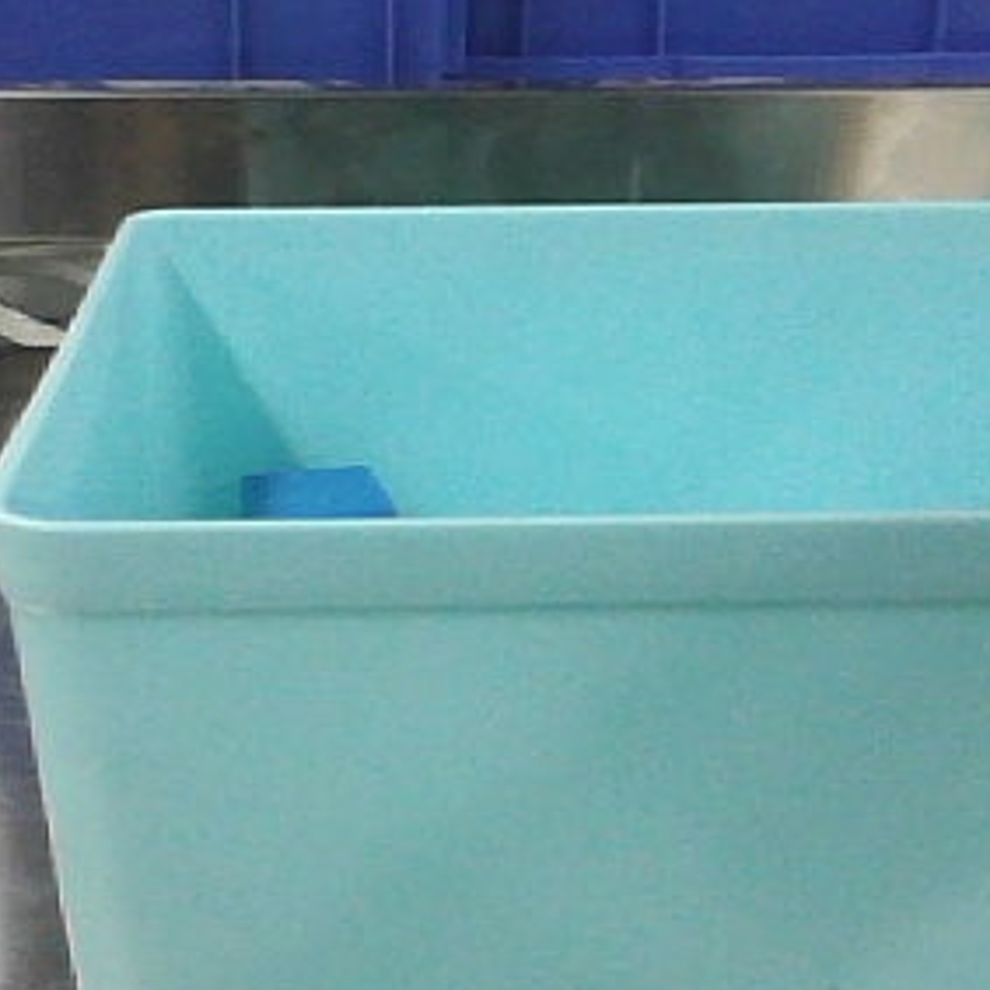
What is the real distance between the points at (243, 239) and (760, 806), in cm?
25.5
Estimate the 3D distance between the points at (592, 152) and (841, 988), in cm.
47.1
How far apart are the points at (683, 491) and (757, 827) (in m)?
0.226
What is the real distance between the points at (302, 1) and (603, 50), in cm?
17.9
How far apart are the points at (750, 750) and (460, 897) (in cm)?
5.2
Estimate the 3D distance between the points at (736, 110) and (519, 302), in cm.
26.5
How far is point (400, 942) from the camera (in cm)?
28.0
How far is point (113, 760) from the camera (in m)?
0.263
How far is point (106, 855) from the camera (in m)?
0.272
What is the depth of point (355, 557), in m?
0.248
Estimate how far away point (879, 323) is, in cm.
47.3
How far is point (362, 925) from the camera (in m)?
0.279
